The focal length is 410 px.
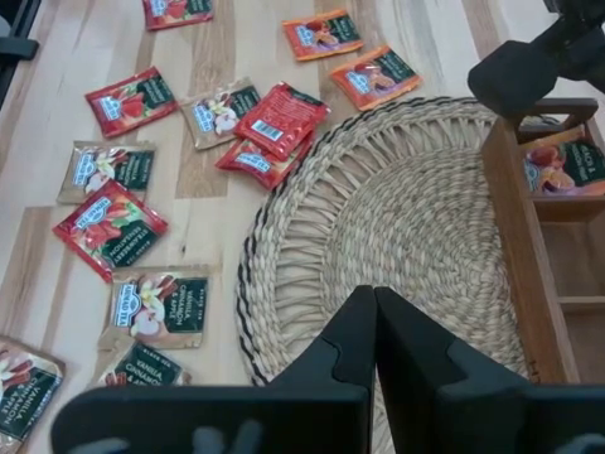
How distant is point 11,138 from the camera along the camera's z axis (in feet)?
1.35

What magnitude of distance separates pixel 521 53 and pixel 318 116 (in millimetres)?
188

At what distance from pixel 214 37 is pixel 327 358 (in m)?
0.47

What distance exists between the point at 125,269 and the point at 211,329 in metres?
0.09

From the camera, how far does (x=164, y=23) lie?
0.47 m

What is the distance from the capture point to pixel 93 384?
30.1cm

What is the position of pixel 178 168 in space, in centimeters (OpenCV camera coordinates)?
(-11.3, -5.4, 38.5)

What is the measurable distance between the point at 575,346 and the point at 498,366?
0.28 metres

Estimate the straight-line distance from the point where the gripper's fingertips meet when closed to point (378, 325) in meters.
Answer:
0.02

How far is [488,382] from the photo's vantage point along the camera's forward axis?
5.7 centimetres

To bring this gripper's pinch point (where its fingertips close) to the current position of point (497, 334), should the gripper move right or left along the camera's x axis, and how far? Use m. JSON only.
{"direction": "right", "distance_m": 0.127}

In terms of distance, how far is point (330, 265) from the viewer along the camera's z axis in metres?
0.33

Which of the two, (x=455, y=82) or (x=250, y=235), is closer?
(x=250, y=235)

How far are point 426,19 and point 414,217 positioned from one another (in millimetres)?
261

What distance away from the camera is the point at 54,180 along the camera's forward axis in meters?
0.39

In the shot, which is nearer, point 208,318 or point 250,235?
point 208,318

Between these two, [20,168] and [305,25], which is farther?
[305,25]

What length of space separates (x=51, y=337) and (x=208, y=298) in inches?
4.69

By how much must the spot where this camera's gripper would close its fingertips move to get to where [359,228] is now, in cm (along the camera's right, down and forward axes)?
(3.0, -1.8, 23.6)

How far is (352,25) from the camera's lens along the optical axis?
0.46 m

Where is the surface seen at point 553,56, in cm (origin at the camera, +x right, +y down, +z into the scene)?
(15.7, -10.7, 24.3)

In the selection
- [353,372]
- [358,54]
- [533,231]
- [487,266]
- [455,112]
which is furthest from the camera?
[358,54]

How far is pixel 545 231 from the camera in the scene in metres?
0.32

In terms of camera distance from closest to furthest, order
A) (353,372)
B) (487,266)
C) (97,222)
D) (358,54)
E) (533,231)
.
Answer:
(353,372)
(533,231)
(487,266)
(97,222)
(358,54)

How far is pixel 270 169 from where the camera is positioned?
36.5 cm

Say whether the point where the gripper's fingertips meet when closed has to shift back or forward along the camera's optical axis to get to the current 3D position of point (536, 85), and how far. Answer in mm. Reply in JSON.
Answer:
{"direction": "forward", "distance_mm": 133}

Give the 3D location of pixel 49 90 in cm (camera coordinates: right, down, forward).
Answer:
(-25.7, -13.9, 43.7)
